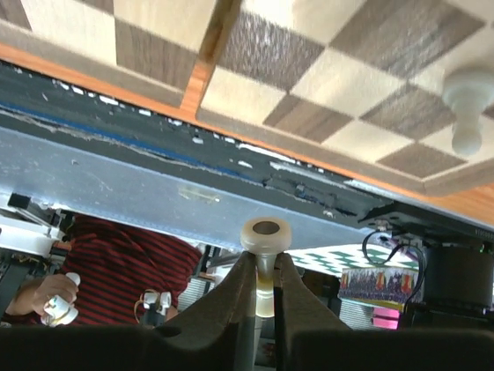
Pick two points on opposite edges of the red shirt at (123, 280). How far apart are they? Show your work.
Real size ~ 32.0 cm
Edge pixels: (63, 266), (179, 293)
Size in the image = sqrt((179 - 63)**2 + (293 - 266)**2) = 119 px
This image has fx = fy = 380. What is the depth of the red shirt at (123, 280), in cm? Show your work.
Distance = focal length * real size / size in the image = 380 * 32.0 / 119 = 102.2 cm
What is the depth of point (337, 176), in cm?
29.0
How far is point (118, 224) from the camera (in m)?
1.06
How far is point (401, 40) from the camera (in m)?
0.10
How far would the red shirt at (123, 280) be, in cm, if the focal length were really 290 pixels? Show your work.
Distance = focal length * real size / size in the image = 290 * 32.0 / 119 = 78.0 cm
